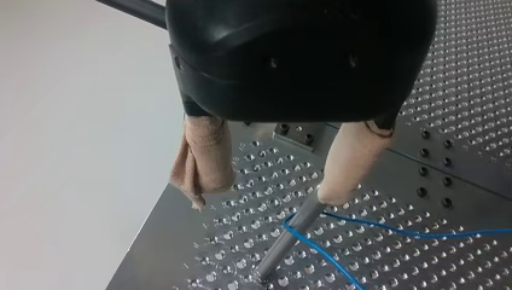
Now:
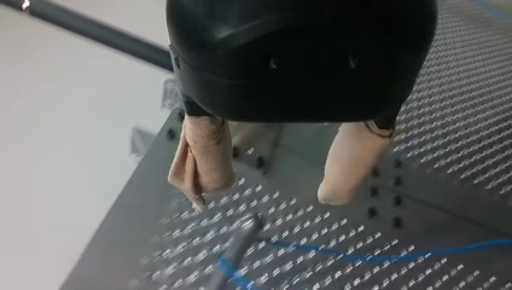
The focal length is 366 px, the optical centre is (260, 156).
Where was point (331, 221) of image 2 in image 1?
[381, 199]
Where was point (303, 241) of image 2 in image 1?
[353, 216]
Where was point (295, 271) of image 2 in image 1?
[345, 244]
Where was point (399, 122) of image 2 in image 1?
[449, 103]
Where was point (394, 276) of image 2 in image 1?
[443, 254]
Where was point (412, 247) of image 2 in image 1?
[461, 227]
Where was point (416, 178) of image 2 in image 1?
[466, 160]
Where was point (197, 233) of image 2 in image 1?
[251, 205]
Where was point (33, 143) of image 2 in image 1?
[98, 115]
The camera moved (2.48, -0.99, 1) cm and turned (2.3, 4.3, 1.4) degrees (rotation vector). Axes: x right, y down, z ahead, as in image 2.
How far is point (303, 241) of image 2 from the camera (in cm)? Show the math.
Match in image 1: (353, 216)
Lens distortion: small
Without the rotation = (353, 216) rotated by (-2.3, -4.3, -1.4) degrees = (326, 228)
Parallax in x = 326 - 303 = 23 px
Pixels from centre = 326 - 260 = 66 px
Depth = (focal length * move right - pixels from centre * move ahead) / parallax = (366 * 2.48 - 66 * 1) / 23 = (907.68 - 66) / 23 = 841.68 / 23 = 36.6 cm
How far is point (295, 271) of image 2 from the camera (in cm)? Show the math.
Match in image 1: (345, 244)
Lens distortion: small
Without the rotation = (345, 244) rotated by (-2.3, -4.3, -1.4) degrees = (319, 257)
Parallax in x = 319 - 295 = 24 px
Pixels from centre = 319 - 260 = 59 px
Depth = (focal length * move right - pixels from centre * move ahead) / parallax = (366 * 2.48 - 59 * 1) / 24 = (907.68 - 59) / 24 = 848.68 / 24 = 35.4 cm
